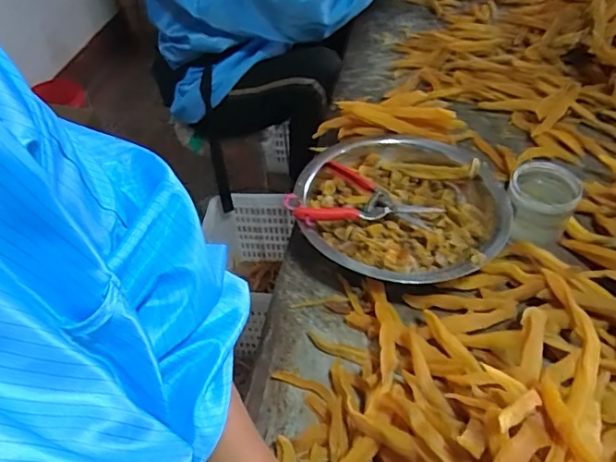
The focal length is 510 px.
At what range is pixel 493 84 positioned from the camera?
0.97 metres

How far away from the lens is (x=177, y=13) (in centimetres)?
109.6

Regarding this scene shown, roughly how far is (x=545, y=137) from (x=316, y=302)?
0.49 meters

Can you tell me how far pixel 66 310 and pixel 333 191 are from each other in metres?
0.54

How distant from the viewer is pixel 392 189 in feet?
2.56

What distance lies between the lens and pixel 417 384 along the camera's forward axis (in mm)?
547

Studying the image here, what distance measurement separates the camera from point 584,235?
0.72 metres

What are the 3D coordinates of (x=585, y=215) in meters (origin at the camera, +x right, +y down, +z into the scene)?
(0.398, -0.022, 0.771)

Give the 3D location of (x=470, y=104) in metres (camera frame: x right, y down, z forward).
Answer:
(0.297, -0.232, 0.961)

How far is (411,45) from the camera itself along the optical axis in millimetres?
1102

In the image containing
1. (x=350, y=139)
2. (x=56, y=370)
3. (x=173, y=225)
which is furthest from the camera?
(x=350, y=139)

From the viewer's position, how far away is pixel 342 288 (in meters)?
0.68

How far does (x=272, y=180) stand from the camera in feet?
6.51

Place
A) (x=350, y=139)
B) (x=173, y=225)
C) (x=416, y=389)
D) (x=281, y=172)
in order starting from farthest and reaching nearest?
(x=281, y=172) → (x=350, y=139) → (x=416, y=389) → (x=173, y=225)

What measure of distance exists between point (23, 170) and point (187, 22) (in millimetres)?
1032

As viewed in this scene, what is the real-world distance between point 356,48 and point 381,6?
8.59 inches

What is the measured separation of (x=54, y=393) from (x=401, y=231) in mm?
531

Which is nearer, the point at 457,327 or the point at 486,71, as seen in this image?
the point at 457,327

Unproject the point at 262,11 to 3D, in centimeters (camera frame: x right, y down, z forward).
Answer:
(-9.4, -45.2, 104.2)

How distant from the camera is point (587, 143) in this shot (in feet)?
2.81

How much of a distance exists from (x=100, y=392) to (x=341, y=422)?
0.37 metres

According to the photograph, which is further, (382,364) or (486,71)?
(486,71)

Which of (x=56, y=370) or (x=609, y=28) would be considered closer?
(x=56, y=370)
